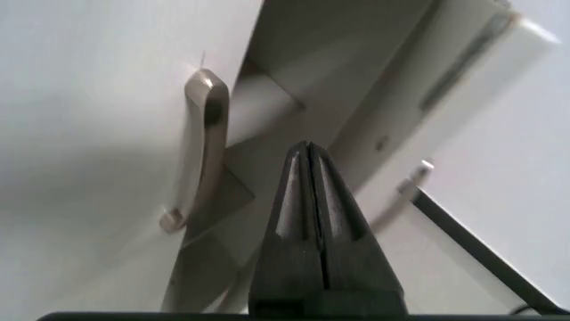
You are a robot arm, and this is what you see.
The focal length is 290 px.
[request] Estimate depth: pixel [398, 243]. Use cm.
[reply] Maybe 104.1 centimetres.
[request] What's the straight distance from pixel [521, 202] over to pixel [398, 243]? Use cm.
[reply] Roughly 42.3 centimetres.
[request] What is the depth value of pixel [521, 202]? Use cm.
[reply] It's 95.5 centimetres away.
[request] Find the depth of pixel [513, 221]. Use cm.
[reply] I'd say 94.5 centimetres.
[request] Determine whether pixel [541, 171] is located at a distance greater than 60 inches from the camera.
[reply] no
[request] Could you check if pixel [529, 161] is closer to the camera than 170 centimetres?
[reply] yes
